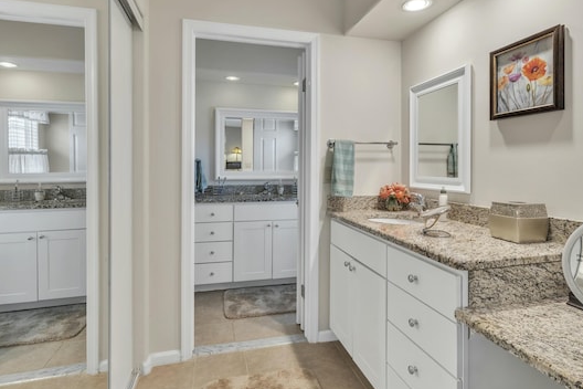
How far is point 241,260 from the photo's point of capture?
342 cm

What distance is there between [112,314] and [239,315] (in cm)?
141

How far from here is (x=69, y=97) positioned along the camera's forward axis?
107cm

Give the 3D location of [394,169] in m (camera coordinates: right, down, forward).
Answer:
(0.77, -0.19, 2.50)

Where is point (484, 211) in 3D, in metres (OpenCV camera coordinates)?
(1.02, 0.09, 1.76)

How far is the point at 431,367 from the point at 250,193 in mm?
2974

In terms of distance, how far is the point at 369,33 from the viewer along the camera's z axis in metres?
2.35

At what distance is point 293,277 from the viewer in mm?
3644

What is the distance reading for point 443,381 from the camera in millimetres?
1197

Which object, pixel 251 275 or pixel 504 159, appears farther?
pixel 251 275

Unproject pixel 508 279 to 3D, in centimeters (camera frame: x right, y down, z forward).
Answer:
(73, 28, 112)

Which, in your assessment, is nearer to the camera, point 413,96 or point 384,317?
point 384,317

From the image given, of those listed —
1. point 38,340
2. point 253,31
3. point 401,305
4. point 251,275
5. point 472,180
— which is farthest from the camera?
point 251,275

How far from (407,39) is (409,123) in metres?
0.61

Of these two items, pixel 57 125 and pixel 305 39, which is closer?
pixel 57 125

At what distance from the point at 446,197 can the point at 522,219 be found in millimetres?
647

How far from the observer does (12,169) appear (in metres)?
0.82

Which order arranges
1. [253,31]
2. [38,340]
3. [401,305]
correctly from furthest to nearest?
[253,31] > [401,305] > [38,340]

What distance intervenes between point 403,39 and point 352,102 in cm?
61

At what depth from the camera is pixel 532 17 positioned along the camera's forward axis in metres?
1.47

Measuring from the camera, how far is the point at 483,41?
1.75 metres

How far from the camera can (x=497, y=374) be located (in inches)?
43.6

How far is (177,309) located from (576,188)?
86.5 inches
